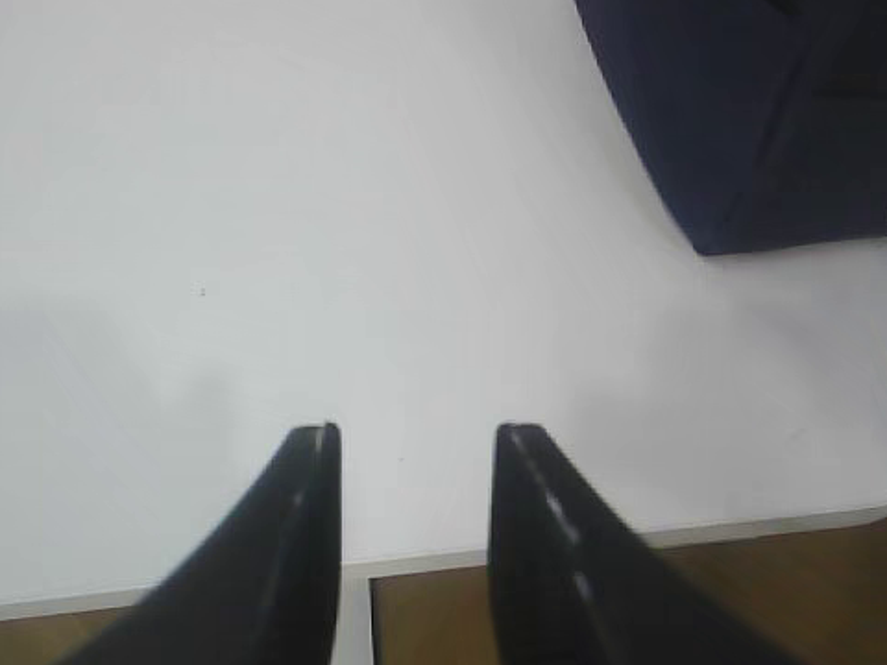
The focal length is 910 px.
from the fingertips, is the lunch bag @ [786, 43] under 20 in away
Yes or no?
Yes.
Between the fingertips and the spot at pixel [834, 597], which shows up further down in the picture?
The spot at pixel [834, 597].
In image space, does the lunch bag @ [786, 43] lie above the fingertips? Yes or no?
Yes.
